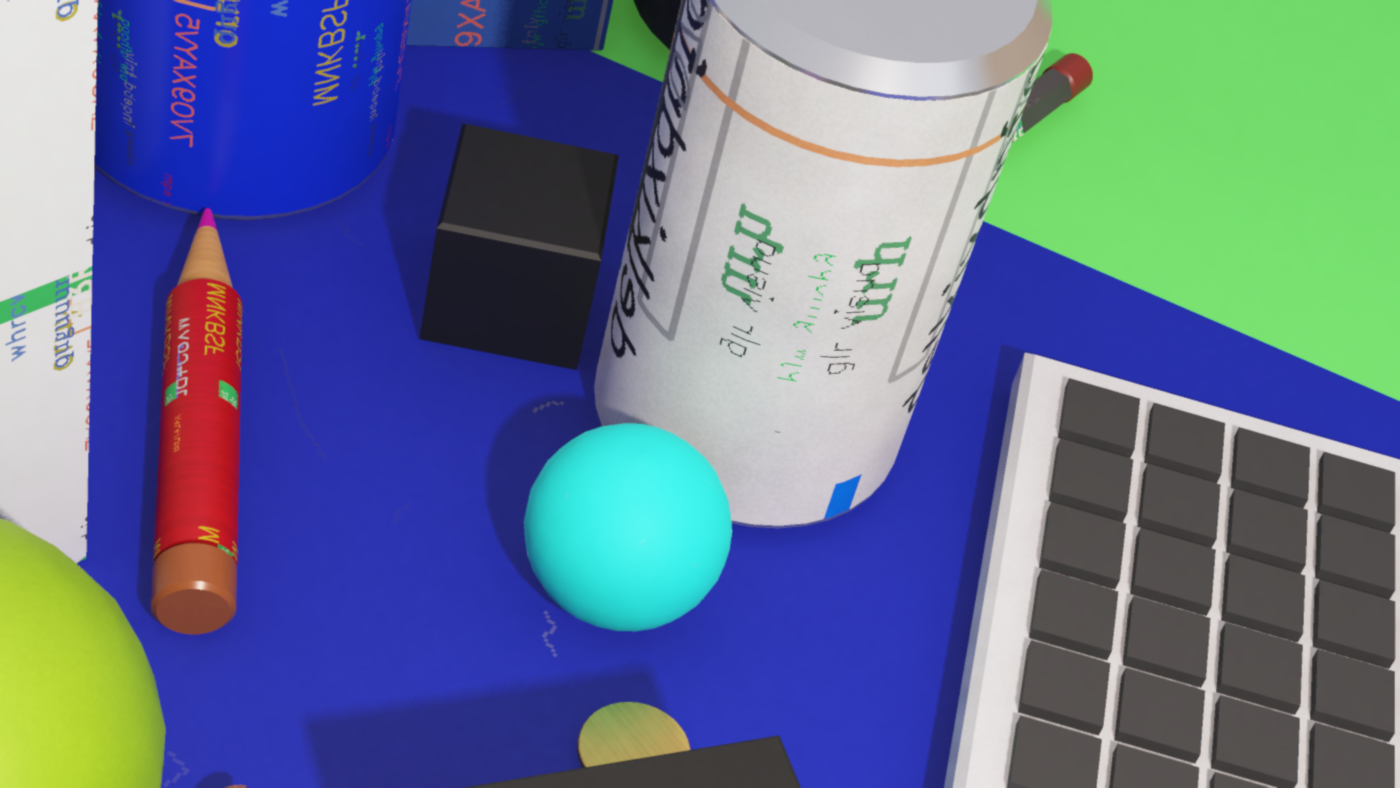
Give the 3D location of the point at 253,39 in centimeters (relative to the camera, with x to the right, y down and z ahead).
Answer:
(-9.1, -7.2, 49.7)

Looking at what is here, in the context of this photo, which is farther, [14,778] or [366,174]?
[366,174]

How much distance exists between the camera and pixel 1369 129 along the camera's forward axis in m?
0.644

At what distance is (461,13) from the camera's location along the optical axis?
585 millimetres

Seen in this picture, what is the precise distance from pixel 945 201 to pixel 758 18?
5.0 cm

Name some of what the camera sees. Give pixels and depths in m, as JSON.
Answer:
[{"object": "ball", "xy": [627, 527], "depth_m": 0.450}, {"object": "cube", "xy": [518, 246], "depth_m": 0.500}]

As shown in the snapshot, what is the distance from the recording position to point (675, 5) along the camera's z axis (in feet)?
1.942

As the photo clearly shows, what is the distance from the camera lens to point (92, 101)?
38.5 cm

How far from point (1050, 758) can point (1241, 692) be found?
0.047 metres

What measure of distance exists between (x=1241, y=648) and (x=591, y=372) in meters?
0.147

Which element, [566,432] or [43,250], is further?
[566,432]

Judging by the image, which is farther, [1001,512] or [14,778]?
[1001,512]

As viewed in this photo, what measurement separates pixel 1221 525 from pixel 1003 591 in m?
0.056

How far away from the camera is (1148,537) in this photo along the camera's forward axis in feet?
1.636

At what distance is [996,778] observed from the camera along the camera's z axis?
45.2 cm

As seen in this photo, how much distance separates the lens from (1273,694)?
476mm

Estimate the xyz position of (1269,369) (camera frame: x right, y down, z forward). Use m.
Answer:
(0.132, -0.006, 0.568)

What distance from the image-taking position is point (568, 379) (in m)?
0.522
